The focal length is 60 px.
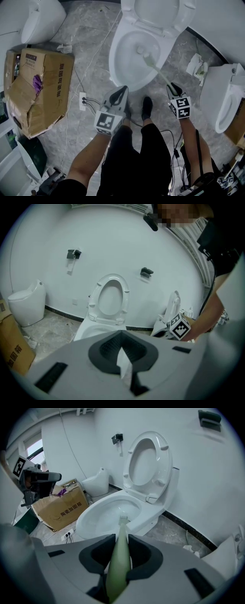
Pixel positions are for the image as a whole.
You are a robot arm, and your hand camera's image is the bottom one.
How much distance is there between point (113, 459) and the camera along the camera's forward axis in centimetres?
108.4

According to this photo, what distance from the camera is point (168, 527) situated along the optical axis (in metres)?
0.59

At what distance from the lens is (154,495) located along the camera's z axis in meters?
0.32

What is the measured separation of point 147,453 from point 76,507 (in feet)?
3.48

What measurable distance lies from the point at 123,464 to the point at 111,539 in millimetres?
1157

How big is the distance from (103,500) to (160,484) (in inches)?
15.37

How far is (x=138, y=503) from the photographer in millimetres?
405

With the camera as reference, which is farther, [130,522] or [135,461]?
[135,461]

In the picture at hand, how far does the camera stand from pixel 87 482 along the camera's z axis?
3.698 ft

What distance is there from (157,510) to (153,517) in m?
0.05

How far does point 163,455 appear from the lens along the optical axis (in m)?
0.21

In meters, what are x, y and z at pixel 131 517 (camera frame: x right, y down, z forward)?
(0.081, 0.106, 0.535)

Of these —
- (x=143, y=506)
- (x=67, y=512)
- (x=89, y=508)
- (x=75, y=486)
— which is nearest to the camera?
(x=143, y=506)

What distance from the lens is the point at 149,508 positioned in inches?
12.92

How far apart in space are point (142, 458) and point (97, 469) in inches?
69.08

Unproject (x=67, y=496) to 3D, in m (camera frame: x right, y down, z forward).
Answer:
(-0.746, -0.130, 0.641)

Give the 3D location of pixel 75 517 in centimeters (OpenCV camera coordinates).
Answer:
(-76.0, 19.3, 82.8)

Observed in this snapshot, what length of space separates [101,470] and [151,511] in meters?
1.28

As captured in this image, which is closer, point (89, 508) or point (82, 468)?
point (89, 508)

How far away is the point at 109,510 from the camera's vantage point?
502 millimetres

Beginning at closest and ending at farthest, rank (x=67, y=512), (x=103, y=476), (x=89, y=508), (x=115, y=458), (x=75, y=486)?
(x=89, y=508) < (x=67, y=512) < (x=75, y=486) < (x=115, y=458) < (x=103, y=476)

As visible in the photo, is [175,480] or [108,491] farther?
[108,491]
